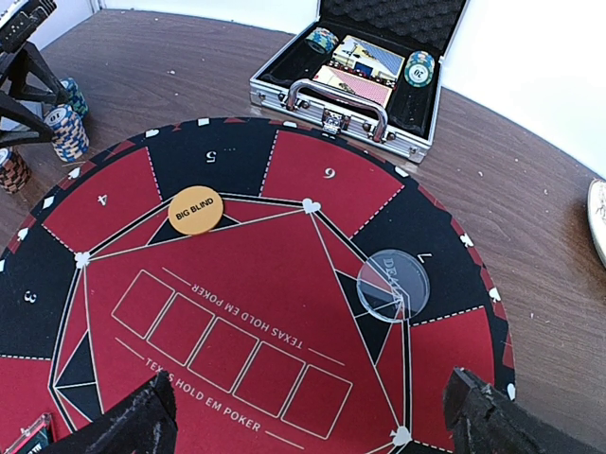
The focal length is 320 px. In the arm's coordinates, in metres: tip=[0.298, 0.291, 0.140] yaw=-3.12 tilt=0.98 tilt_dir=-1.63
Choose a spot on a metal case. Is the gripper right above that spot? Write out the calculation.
Metal case: pixel (342, 113)
Going straight down, the gripper lands at: (293, 401)
Offset right in the image ≈ 0.045 m
Offset up in the image ≈ 0.258 m
Image right, in the arm's axes = (cos(yaw), sin(yaw)) = (cos(-3.12), sin(-3.12)) = (-1.000, -0.022)
Image up, in the arm's axes = (-sin(yaw), cos(yaw)) = (0.022, -1.000)
Move = offset right × image right + offset up × image up = 0.045 × (-1.000, -0.022) + 0.258 × (0.022, -1.000) = (-0.039, -0.259) m
Target = tip + move = (0.298, 0.291) + (-0.039, -0.259) = (0.259, 0.032) m
Length of the move = √((-0.039)² + (-0.259)²) = 0.262 m
Lined up (within 0.02 m)? 0.262 ≥ 0.02, so no
